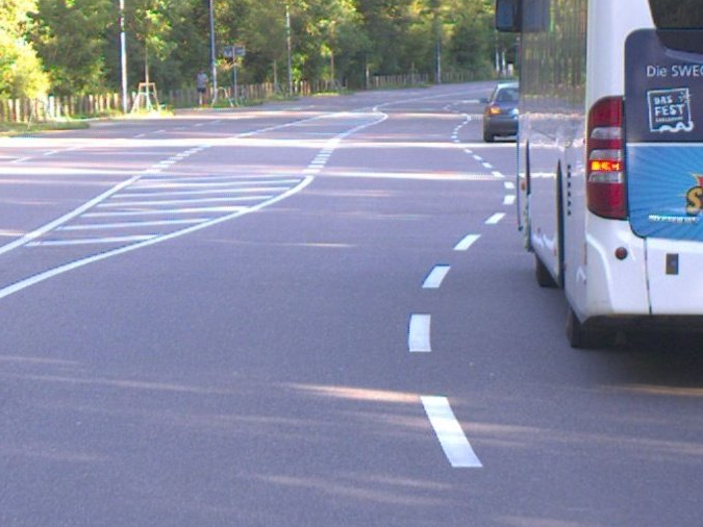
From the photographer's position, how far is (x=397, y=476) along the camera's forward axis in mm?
14259

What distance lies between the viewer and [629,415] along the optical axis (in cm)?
1682

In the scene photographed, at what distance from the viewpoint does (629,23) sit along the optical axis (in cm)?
1659

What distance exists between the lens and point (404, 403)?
17.4 meters
